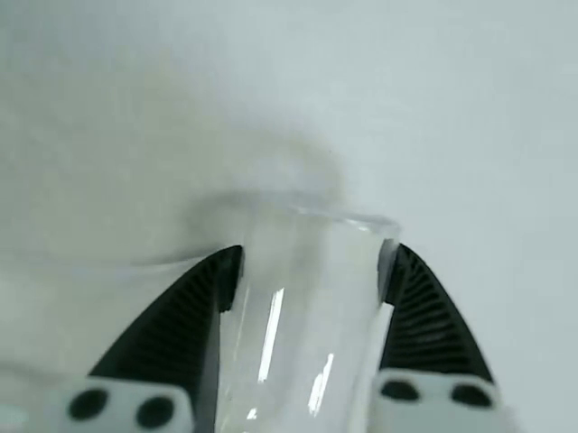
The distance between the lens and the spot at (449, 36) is 13 cm.
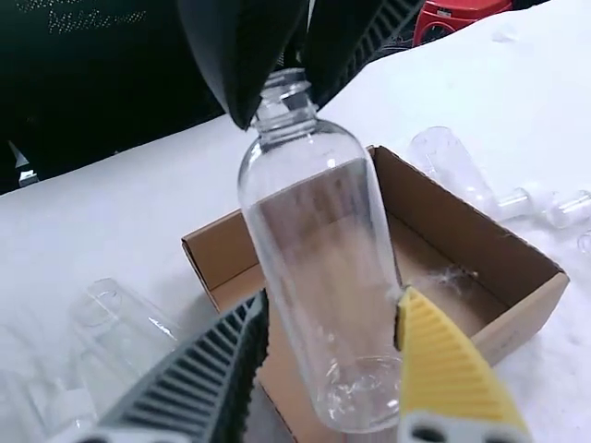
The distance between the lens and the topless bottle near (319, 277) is 13 cm.
